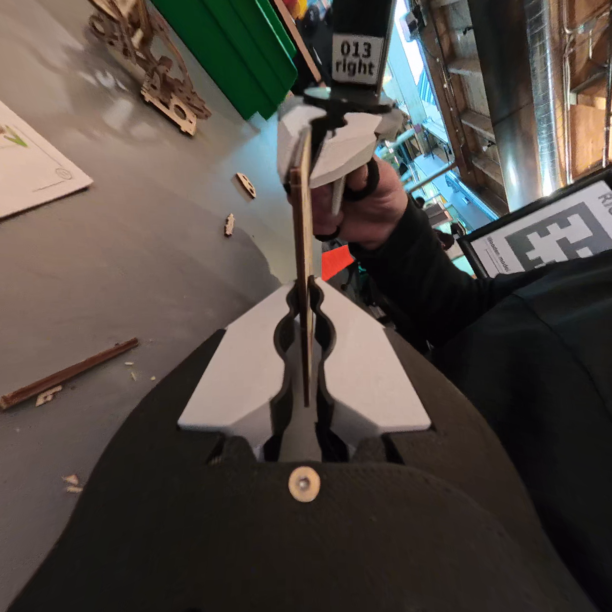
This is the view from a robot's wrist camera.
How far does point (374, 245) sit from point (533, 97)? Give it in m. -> 4.475
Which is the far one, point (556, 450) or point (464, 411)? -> point (556, 450)
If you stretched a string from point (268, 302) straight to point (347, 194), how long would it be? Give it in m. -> 0.165
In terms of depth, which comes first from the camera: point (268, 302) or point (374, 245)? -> point (268, 302)
